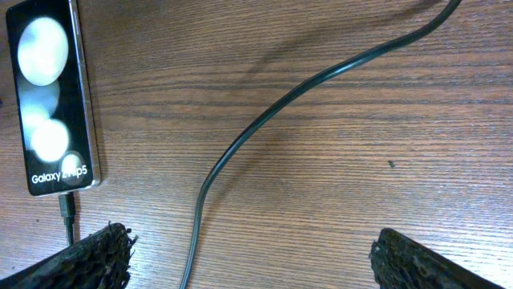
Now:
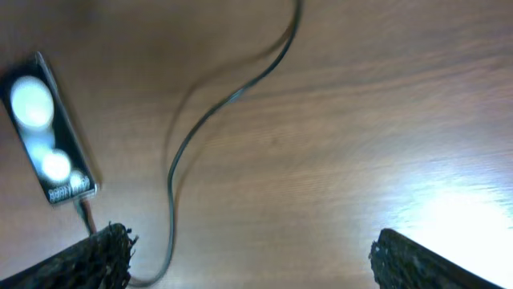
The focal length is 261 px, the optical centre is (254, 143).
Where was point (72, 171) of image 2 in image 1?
[68, 154]
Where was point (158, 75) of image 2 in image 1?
[218, 31]
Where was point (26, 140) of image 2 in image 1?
[22, 95]
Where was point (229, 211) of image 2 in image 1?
[287, 266]
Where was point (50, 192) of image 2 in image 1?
[34, 178]
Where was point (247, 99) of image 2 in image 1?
[354, 86]
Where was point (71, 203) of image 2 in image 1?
[57, 198]
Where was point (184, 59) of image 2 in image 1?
[263, 13]
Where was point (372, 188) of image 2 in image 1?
out of view
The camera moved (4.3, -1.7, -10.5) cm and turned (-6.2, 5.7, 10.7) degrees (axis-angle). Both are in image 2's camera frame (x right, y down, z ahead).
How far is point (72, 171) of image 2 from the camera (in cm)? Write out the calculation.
Same point in image 1: (68, 154)
Lens distortion: small
Without the rotation = (68, 154) rotated by (6.2, -5.7, -10.7) degrees = (30, 165)
Disparity in x = 30 - 72 = -42 px
Pixels from centre = 30 - 254 = -224 px
Depth = (focal length * move right - pixels from centre * move ahead) / disparity = (261 * 4.3 - (-224) * (-10.5)) / (-42) = (1122.3 - 2352) / (-42) = -1229.7 / (-42) = 29.3 cm
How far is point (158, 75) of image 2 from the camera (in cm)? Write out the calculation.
Same point in image 1: (218, 31)
Lens distortion: small
Without the rotation = (218, 31) rotated by (6.2, -5.7, -10.7) degrees = (164, 5)
Disparity in y = 5 - 75 = -70 px
Pixels from centre = 5 - 143 = -138 px
Depth = (focal length * move down - pixels from centre * move ahead) / disparity = (261 * (-1.7) - (-138) * (-10.5)) / (-70) = (-443.7 - 1449) / (-70) = -1892.7 / (-70) = 27.0 cm
